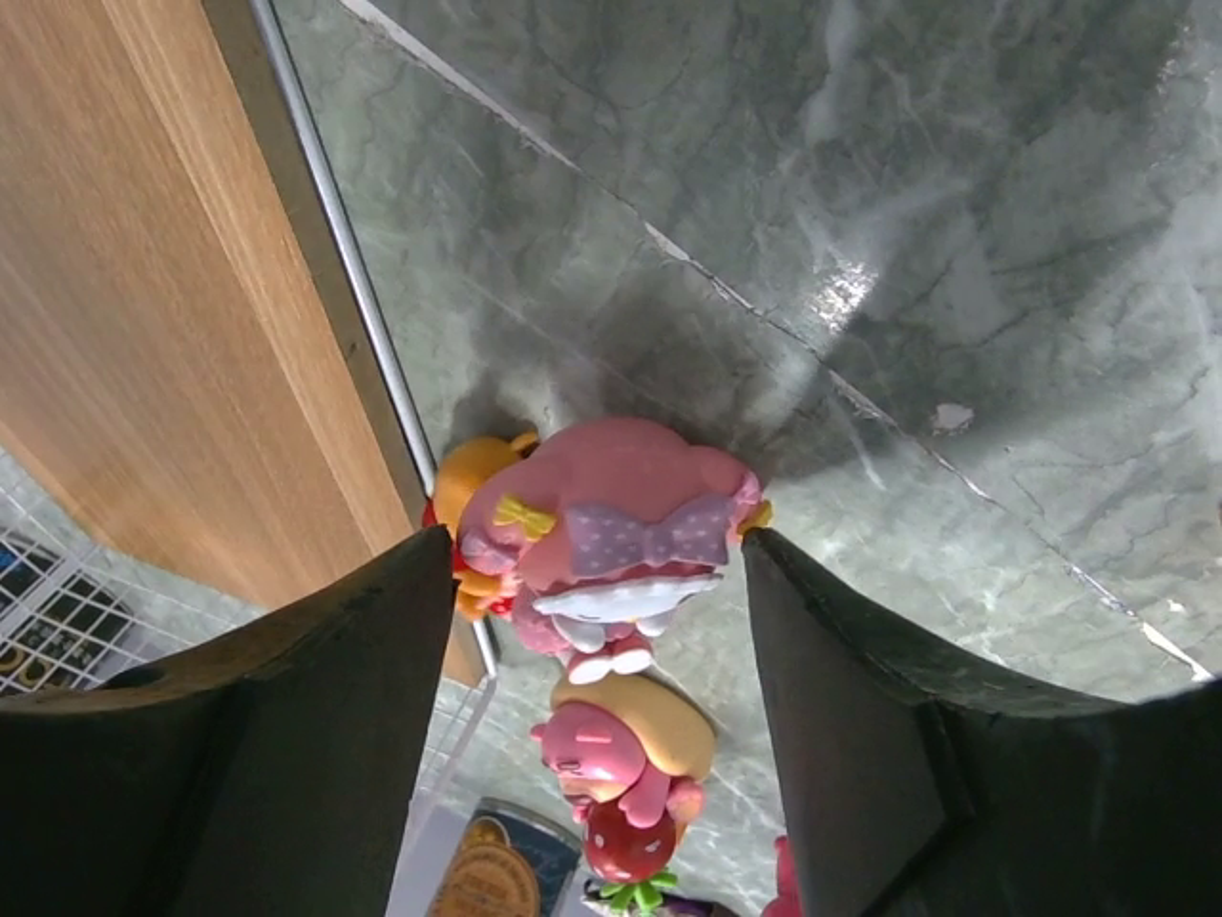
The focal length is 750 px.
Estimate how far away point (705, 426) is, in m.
0.15
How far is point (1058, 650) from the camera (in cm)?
16.3
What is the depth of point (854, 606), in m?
0.10
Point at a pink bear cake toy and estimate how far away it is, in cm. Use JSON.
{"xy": [617, 520], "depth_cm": 13.2}
